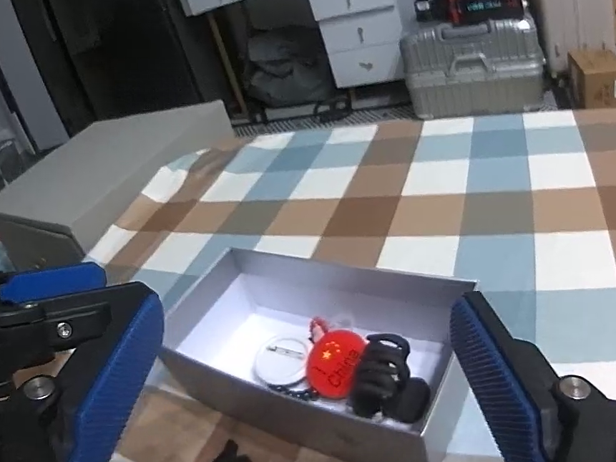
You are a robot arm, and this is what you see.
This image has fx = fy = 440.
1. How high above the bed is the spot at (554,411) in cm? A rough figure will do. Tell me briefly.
It's 15cm up.
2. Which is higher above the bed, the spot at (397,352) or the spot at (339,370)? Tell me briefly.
The spot at (397,352) is higher.
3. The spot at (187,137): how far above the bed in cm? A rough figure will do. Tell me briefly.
It's 3cm up.
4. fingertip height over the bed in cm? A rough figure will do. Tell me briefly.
The tips are 15cm up.
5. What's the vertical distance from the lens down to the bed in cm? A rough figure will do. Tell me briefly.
It's 24cm up.
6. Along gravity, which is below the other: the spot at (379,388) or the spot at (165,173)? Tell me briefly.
The spot at (165,173) is lower.
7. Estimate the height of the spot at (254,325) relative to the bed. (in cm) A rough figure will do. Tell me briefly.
Its height is 0cm.
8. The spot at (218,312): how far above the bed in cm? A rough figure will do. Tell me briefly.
Its height is 3cm.
